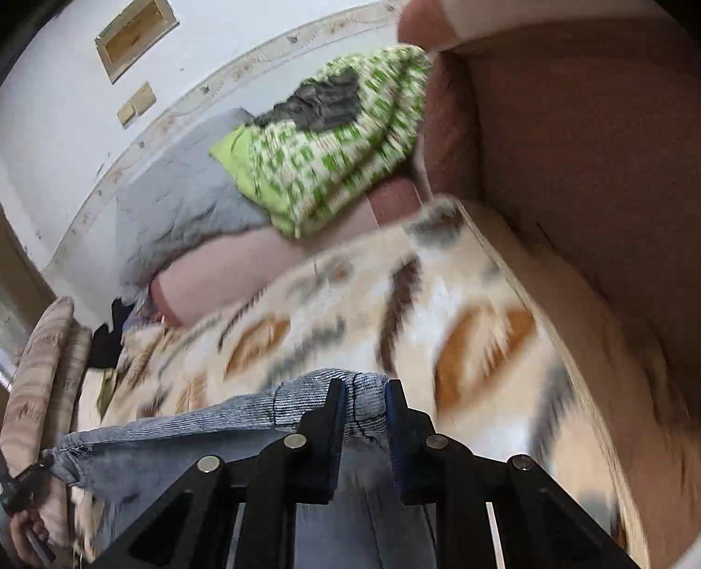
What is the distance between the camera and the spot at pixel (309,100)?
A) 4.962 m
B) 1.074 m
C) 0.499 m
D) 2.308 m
C)
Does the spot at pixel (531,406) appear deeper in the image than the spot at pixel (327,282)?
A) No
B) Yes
A)
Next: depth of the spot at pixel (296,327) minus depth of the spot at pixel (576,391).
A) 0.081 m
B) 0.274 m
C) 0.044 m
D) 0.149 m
B)
